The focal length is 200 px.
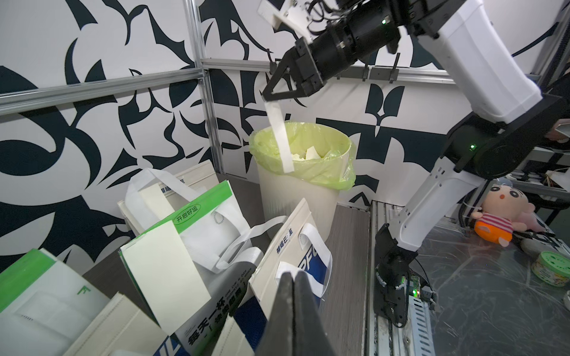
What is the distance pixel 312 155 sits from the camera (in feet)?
2.188

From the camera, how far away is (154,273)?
28.9 cm

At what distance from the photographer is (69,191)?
49.5cm

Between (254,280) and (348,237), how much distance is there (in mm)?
463

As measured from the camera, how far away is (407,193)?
0.741m

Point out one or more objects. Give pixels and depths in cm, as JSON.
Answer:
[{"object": "receipt strip", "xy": [279, 135], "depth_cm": 37.8}]

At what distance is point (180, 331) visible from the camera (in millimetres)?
340

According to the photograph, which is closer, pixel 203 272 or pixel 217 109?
pixel 203 272

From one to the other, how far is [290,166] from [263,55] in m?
0.476

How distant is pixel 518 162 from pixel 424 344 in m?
0.375

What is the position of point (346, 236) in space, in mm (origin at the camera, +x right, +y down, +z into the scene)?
(185, 201, 655)

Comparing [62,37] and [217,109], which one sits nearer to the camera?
[62,37]

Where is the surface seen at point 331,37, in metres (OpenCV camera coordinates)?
(0.055, -0.170, 0.271)

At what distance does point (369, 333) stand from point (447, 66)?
0.492m

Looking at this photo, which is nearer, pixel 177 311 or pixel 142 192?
pixel 177 311

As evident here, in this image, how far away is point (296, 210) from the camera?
1.264 ft

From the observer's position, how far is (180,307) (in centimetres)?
30.0

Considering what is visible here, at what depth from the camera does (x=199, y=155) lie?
0.886m
